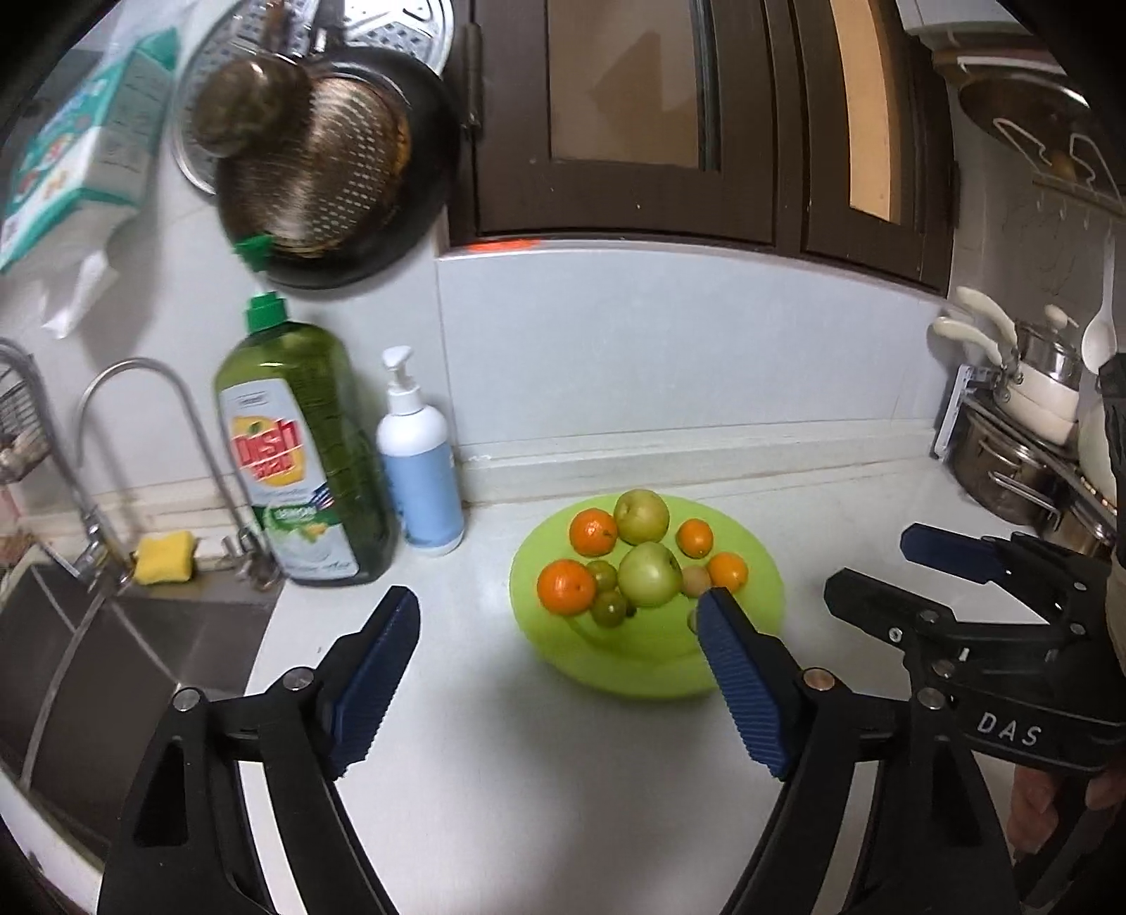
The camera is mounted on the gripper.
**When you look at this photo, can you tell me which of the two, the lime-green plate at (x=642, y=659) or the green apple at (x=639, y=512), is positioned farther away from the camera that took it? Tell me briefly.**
The green apple, it's more distant.

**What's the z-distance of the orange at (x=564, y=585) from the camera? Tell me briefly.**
Depth: 29.7cm.

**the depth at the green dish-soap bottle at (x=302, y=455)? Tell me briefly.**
27.2cm or so.

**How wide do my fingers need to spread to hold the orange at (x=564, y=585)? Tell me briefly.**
Roughly 4.2cm.

